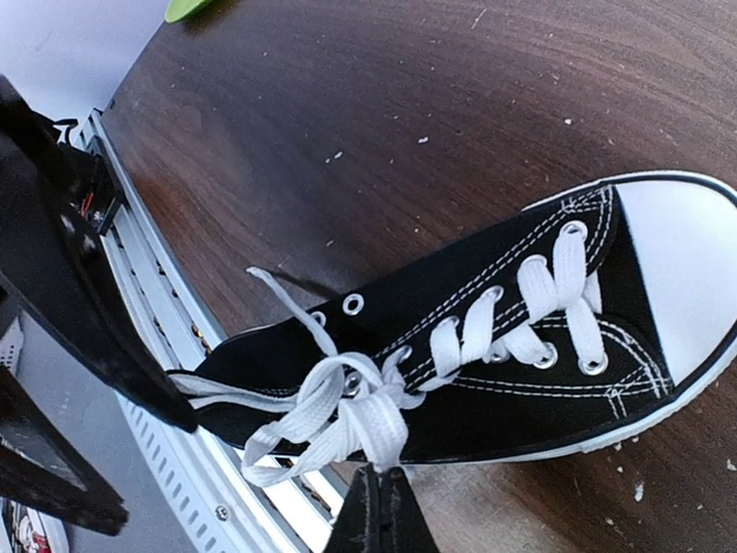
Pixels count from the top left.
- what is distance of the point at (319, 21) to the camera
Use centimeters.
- 25.1 centimeters.
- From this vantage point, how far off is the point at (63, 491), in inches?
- 2.7 inches.
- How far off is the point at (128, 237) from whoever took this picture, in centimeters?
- 31.2 centimeters.
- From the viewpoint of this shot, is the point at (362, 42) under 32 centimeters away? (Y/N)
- Y.
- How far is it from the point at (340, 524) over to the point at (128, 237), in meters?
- 0.341 meters.
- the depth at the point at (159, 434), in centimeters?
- 23.3 centimeters.
